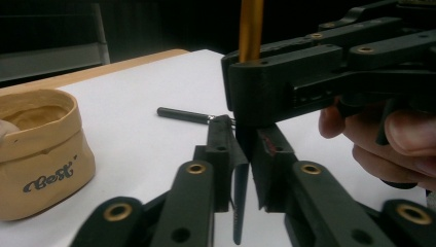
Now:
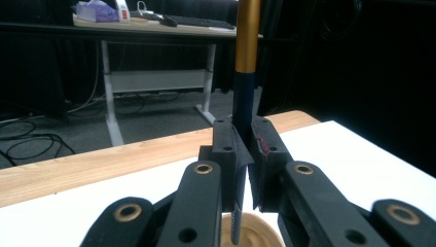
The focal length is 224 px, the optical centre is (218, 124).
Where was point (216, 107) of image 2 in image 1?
hidden
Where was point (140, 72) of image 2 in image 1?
[9, 55]
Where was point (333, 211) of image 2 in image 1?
on the gripper
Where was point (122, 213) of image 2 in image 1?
on the gripper
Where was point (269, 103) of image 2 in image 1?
hidden
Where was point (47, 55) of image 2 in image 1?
out of view
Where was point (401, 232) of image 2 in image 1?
on the gripper
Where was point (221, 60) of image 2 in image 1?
[116, 31]
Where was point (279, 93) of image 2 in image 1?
hidden
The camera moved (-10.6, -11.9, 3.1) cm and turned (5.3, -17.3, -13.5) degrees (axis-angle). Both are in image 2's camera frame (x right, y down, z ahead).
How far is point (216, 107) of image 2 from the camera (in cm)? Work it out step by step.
Match in image 1: hidden, so can't triangulate
Depth by eye ~ 213.4 cm
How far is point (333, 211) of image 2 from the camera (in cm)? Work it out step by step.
Match in image 1: it moves with the camera, so can't triangulate
Depth by eye ~ 5.4 cm
